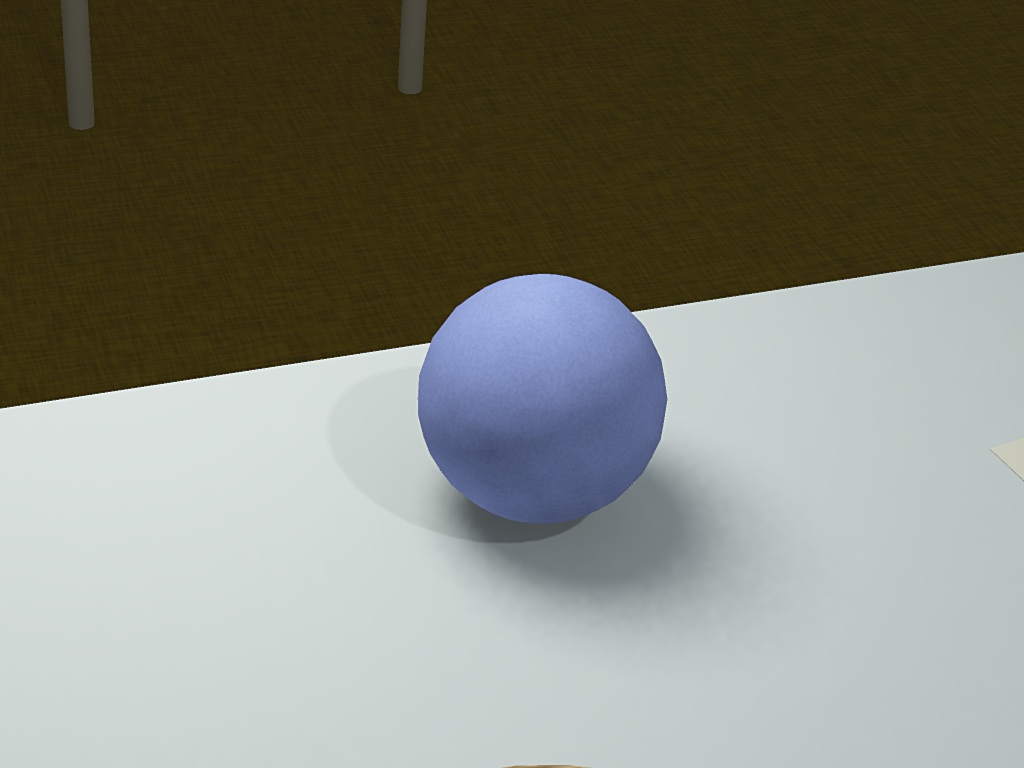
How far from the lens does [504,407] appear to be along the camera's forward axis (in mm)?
434

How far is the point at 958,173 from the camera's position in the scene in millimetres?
2300

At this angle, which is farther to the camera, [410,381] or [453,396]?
[410,381]

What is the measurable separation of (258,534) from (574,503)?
0.07 m

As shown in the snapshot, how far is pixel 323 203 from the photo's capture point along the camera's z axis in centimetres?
215.0

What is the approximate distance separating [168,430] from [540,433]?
10.3 centimetres

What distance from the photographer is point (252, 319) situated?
1.98m

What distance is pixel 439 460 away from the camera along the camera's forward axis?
0.45 metres

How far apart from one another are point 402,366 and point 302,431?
0.04 m

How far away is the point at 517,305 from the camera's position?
442mm

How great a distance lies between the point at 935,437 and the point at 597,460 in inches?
4.37

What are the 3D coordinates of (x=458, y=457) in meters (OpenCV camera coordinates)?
(-0.012, 0.016, 0.444)

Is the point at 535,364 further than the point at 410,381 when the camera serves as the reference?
No

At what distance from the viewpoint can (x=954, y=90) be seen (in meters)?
2.45

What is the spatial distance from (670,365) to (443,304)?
59.29 inches

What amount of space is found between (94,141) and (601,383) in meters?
1.86

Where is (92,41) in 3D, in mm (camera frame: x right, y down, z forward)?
(-494, -404, 2385)

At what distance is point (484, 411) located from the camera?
0.44m

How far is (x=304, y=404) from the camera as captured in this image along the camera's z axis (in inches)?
19.60

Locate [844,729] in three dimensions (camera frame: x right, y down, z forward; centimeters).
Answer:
(7.0, 7.3, 42.6)
